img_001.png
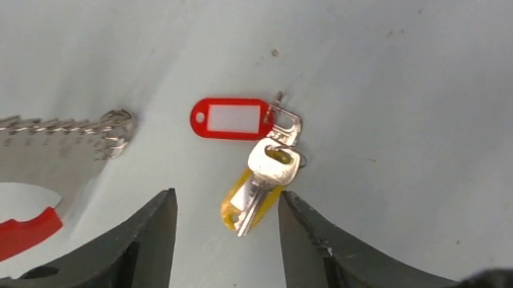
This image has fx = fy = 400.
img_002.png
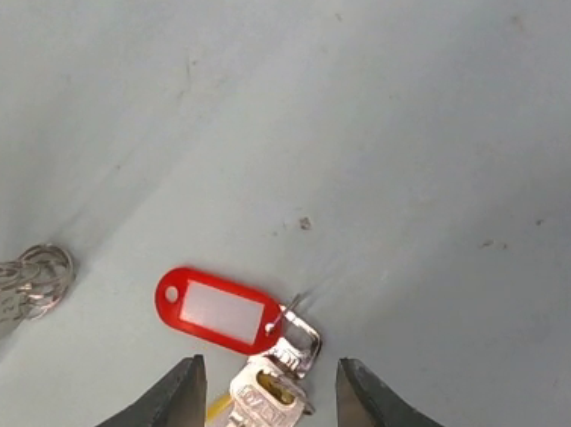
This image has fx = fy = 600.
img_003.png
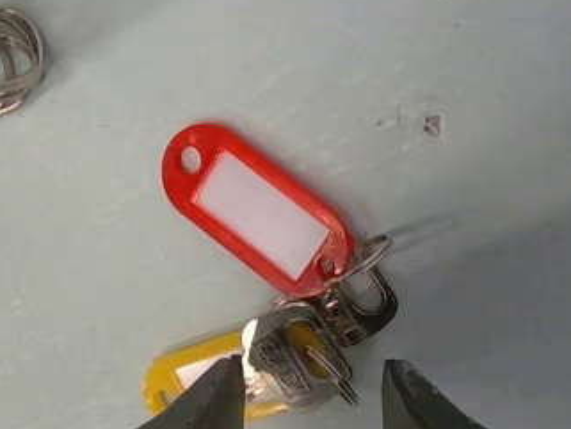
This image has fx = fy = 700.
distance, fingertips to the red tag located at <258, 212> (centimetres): 4
